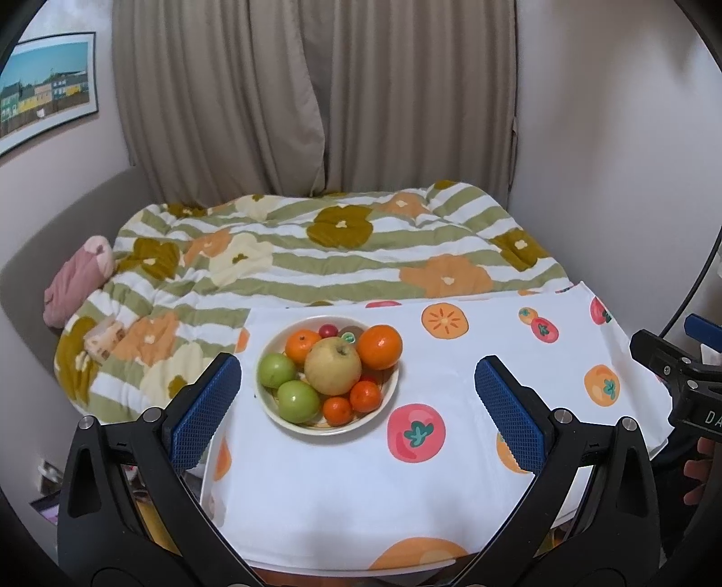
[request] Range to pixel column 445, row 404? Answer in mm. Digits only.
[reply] 333
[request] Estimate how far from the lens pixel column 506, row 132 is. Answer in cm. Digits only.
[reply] 116.0
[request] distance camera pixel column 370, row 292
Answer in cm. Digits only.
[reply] 78.5
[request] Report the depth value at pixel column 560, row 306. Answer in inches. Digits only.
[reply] 18.0
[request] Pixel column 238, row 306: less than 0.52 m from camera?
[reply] No.
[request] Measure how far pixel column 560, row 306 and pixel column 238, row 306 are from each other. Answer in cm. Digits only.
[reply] 83.3
